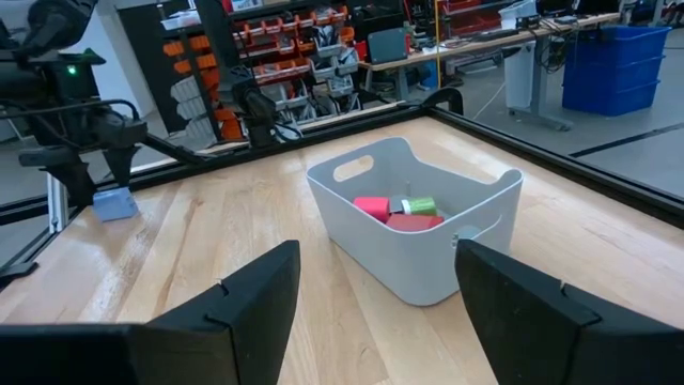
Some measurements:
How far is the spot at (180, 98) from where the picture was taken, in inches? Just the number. 106
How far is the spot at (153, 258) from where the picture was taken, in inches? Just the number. 18
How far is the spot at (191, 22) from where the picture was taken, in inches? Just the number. 96
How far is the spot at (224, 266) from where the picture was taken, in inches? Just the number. 16
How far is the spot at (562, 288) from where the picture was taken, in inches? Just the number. 3
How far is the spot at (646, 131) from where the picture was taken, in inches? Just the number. 98
